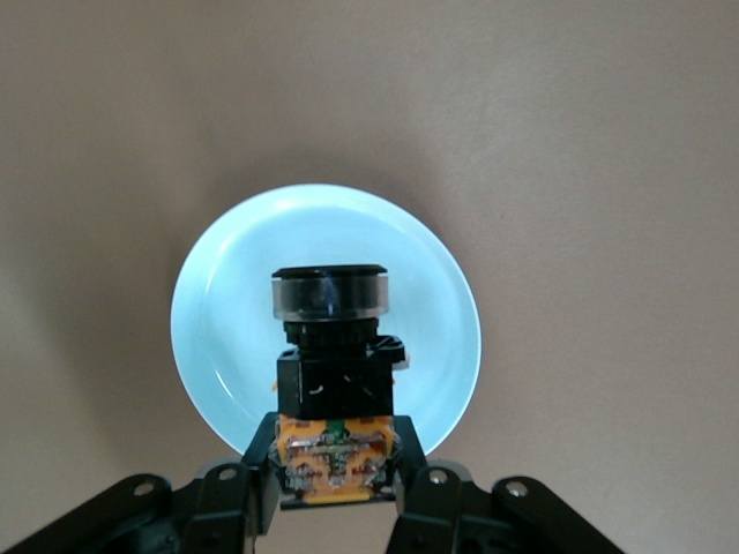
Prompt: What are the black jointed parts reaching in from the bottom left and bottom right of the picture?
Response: They are the fingers of the gripper.

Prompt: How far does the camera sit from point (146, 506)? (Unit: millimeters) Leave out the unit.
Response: 103

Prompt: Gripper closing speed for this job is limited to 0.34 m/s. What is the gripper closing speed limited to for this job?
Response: The gripper closing speed is limited to 0.34 m/s.

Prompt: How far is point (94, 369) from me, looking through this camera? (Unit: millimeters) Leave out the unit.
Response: 301

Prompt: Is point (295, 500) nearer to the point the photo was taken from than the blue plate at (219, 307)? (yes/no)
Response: Yes.

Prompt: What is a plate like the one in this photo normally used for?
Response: It is normally used for holding or serving food.

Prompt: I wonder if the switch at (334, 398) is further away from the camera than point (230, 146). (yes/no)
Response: No.

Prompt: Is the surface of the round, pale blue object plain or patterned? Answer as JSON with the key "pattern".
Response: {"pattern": "plain"}

